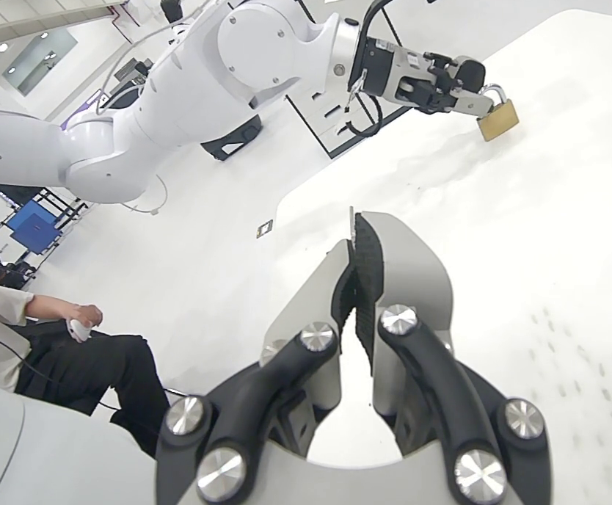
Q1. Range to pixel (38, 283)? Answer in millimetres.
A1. 4834mm

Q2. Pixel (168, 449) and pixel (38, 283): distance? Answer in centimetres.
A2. 591.2cm

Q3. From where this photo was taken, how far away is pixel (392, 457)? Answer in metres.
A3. 0.256m

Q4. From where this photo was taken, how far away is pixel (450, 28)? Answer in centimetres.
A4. 274.2cm

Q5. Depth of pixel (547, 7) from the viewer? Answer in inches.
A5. 78.1in

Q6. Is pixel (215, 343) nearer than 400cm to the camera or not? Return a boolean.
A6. true

